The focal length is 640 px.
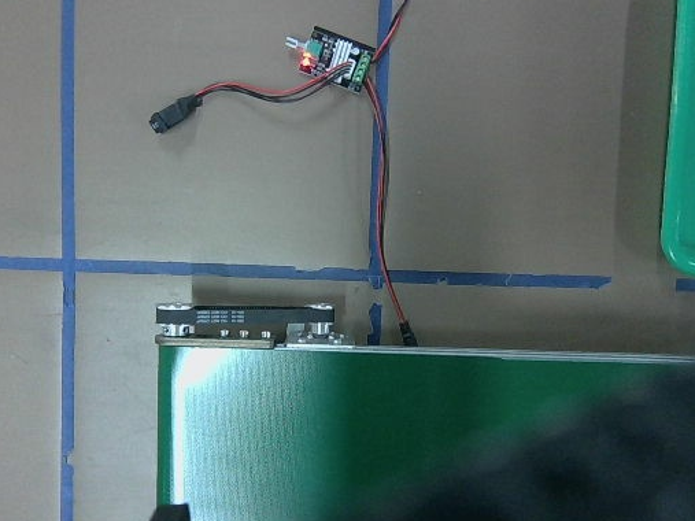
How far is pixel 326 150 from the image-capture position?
1.626ft

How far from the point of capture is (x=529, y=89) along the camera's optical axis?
0.500 metres

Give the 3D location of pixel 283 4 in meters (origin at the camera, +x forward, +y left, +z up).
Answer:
(0.490, 0.049, 0.194)

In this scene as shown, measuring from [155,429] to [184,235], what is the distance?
157 mm

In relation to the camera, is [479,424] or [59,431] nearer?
[479,424]

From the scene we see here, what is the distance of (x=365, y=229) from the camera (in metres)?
0.499

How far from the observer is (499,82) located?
1.636ft

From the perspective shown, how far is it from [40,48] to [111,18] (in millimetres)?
59

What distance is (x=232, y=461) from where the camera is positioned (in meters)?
0.429

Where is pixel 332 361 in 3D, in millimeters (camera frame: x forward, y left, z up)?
(429, 10, -68)

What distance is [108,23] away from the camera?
0.486 m

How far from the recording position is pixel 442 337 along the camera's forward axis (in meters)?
0.503

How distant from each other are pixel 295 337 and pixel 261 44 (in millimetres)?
225

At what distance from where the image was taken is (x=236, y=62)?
491mm

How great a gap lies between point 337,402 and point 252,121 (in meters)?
0.223

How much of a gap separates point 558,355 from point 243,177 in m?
0.266

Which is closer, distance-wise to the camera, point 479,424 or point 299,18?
point 479,424

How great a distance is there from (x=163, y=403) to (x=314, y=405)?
0.337 ft

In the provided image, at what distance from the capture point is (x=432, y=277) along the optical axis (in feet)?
1.644

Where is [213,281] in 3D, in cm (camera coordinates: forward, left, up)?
(49.6, 10.5, -1.7)

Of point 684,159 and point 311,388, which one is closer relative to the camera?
point 311,388
